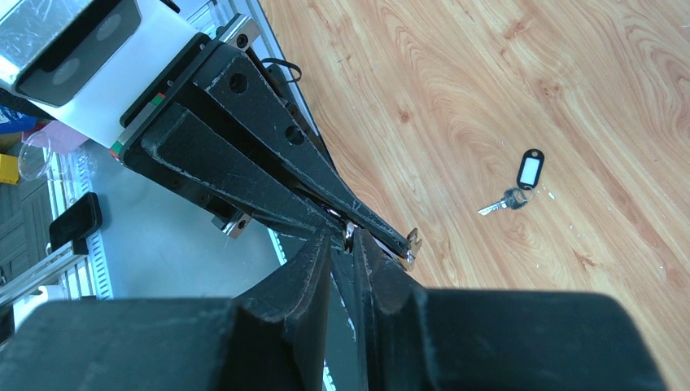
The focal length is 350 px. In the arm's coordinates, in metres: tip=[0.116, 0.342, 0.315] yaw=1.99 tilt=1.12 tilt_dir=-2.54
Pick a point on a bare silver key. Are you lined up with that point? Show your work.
Bare silver key: at (513, 199)
Where the gripper would land if lowered vertically: (341, 238)
Gap right in the picture ≈ 0.100 m
Gap up in the picture ≈ 0.063 m
Picture right, in the arm's axes = (cos(yaw), sin(yaw)) = (cos(1.99), sin(1.99)) = (-0.407, 0.913)
Picture up, in the arm's axes = (-sin(yaw), cos(yaw)) = (-0.913, -0.407)
Move = gap right × picture right + gap up × picture up = 0.100 × (-0.407, 0.913) + 0.063 × (-0.913, -0.407) = (-0.098, 0.066) m
Target = tip + move = (0.116, 0.342) + (-0.098, 0.066) = (0.018, 0.408) m
Length of the move = √((-0.098)² + 0.066²) = 0.118 m
Lined up (within 0.02 m)? 0.118 ≥ 0.02, so no
